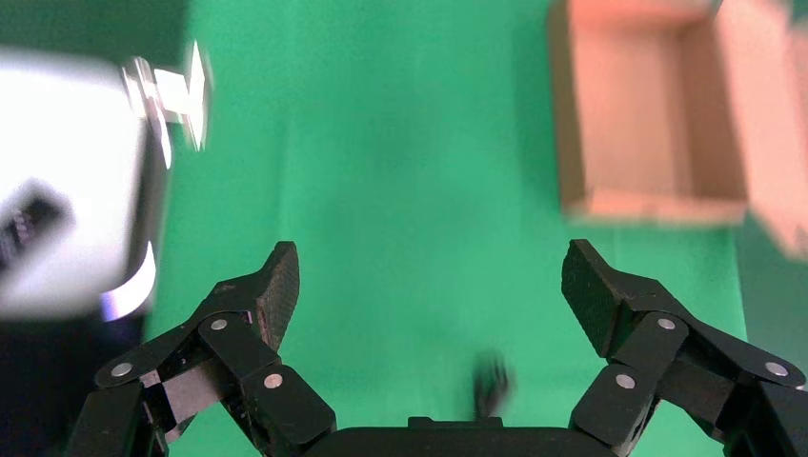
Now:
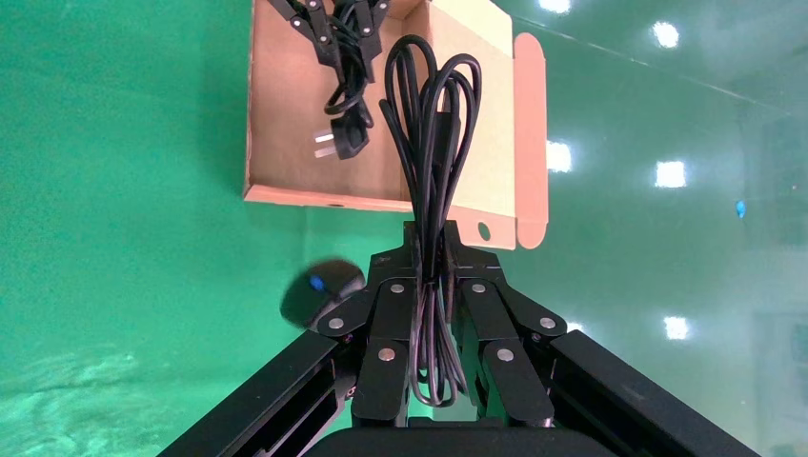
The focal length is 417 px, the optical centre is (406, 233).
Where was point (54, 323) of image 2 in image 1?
[431, 306]
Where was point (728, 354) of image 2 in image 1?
out of view
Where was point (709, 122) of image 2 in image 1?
out of view
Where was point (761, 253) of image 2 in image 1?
out of view
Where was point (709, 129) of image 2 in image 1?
out of view
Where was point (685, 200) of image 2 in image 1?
out of view
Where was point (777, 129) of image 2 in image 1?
out of view
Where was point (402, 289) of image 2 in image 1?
on the gripper
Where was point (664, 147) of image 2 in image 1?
out of view
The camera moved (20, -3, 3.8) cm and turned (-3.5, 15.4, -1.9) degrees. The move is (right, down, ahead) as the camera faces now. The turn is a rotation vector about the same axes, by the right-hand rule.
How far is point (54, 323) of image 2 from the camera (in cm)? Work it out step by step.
Same point in image 1: (431, 306)
Lens distortion: small
Without the rotation = (431, 306) rotated by (3.5, -15.4, 1.9) degrees = (316, 280)
Parallax in x = 316 − 54 = 262 px
Pixels from centre = 316 − 406 = -90 px
Depth = (focal length × move right − pixels from centre × move ahead) ÷ parallax = (417 × 20 − (-90) × 3.8) ÷ 262 = (8340 − (-342)) ÷ 262 = 8682 ÷ 262 = 33.1 cm
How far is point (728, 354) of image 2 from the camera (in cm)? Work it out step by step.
Same point in image 1: out of view, so can't triangulate
Depth by eye ≈ 77.0 cm
